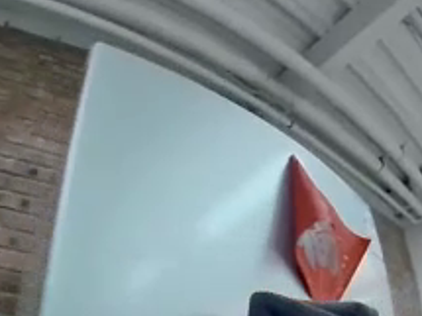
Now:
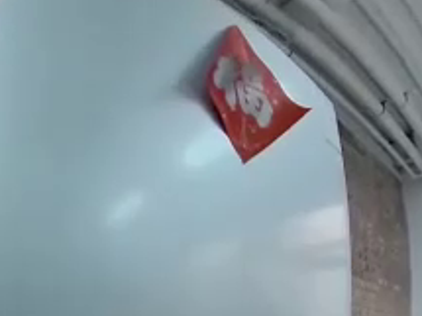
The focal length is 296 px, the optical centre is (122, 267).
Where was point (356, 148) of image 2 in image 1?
hidden
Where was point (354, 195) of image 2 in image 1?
hidden
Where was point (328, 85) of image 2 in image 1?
[328, 149]
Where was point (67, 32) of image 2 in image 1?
[155, 204]
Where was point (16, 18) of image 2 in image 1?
[98, 190]
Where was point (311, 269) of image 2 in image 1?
out of view
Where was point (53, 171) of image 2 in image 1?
out of view
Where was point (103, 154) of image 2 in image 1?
out of view
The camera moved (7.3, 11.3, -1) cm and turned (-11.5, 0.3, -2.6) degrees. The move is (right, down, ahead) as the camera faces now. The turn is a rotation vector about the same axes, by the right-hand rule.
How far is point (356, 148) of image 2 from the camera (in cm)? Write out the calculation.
Same point in image 1: hidden, so can't triangulate
Depth ≈ 173.9 cm
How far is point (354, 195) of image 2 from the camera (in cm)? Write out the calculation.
Same point in image 1: hidden, so can't triangulate
Depth ≈ 161.0 cm
